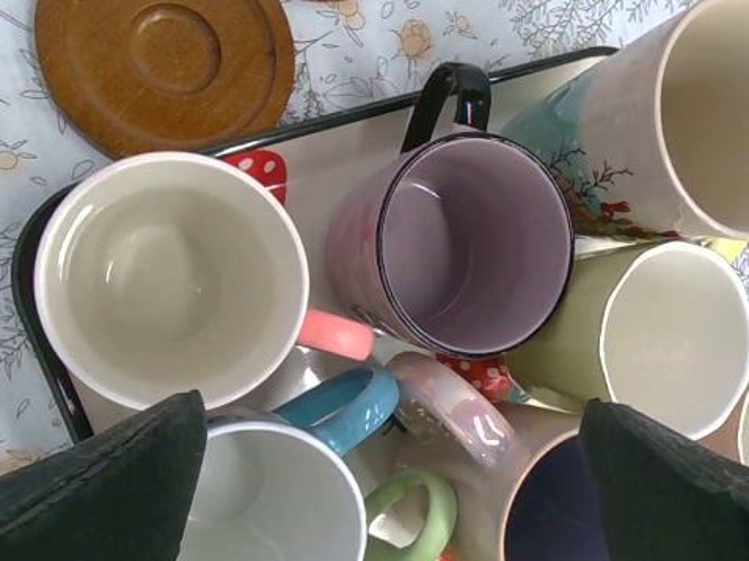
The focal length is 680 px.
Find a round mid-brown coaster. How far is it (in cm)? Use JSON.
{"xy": [164, 32], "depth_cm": 29.9}
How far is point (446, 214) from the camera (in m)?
0.346
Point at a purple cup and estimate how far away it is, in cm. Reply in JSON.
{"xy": [449, 236], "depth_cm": 34.8}
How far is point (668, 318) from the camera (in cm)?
29.9
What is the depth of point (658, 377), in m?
0.299
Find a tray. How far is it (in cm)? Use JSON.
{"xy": [311, 157], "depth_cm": 32.5}
